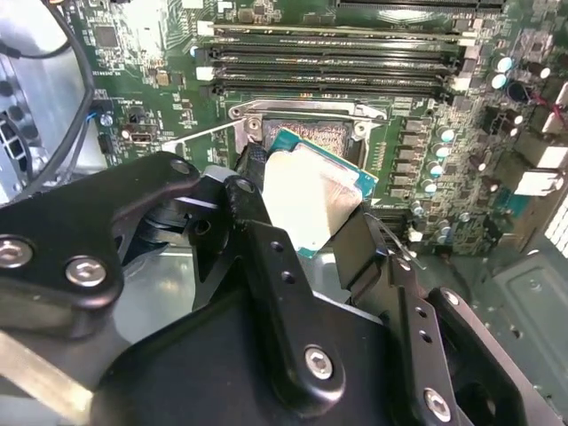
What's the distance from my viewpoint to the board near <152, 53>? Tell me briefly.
Approximately 0.210 m.
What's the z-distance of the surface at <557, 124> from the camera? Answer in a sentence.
I'd say 0.213 m.
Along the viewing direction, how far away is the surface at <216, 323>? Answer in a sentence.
It's about 0.068 m away.
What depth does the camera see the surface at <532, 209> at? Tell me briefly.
0.245 m or so.
